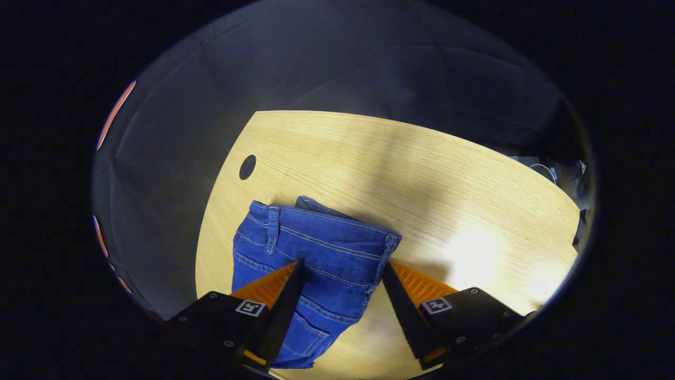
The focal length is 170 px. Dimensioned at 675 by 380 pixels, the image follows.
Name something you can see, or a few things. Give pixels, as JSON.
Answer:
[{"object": "waistband", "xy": [327, 224]}]

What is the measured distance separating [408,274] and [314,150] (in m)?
0.214

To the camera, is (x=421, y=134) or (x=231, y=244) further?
(x=231, y=244)

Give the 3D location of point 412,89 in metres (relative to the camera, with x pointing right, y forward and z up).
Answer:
(0.258, 0.443, 0.417)

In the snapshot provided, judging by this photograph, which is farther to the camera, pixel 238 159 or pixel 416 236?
pixel 238 159

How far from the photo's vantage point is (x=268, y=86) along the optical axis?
1.129ft

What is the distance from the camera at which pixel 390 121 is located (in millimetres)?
199

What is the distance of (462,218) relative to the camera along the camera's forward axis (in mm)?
134

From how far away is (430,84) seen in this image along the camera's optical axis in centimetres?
40.5

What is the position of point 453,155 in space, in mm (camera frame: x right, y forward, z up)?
(129, 154, 49)

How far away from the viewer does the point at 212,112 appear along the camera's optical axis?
0.898 feet

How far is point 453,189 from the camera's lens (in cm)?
14.6

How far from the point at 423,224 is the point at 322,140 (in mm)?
187

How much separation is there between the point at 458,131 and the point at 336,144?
67.7cm

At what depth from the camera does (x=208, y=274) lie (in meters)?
0.311

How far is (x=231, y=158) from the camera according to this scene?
0.366 metres

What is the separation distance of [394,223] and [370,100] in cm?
50.9

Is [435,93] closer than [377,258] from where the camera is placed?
No
